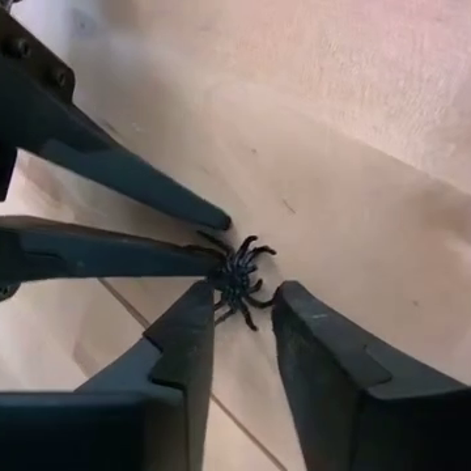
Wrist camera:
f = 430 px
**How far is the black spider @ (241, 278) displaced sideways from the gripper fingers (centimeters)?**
Left: 0.3 cm

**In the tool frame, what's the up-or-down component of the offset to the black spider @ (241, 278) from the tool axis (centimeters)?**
Up: 0.7 cm

